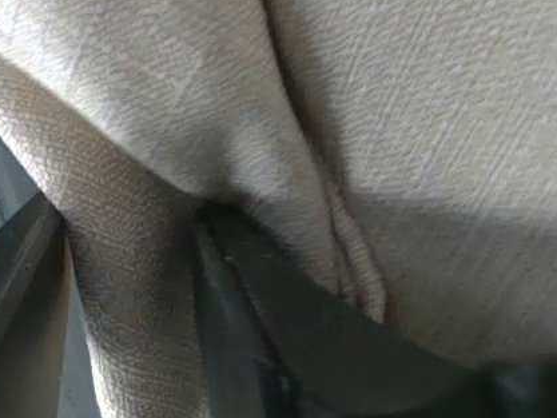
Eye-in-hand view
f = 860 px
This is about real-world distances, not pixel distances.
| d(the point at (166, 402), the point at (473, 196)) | 0.06 m |
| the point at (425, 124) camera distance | 0.11 m |
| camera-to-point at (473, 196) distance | 0.11 m |
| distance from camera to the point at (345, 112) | 0.13 m |
